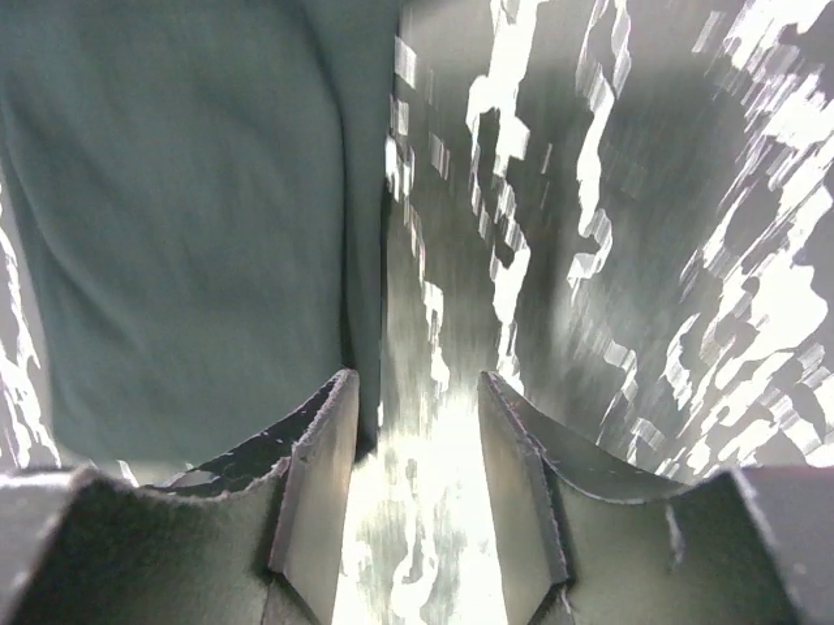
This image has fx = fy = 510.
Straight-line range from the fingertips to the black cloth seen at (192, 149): 7 in.
